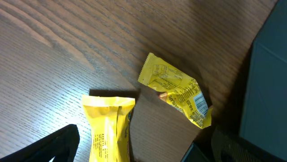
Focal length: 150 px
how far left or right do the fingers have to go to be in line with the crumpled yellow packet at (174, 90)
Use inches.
1.5 in to the right

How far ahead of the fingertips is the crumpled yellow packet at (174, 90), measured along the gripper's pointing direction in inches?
~3.2 in

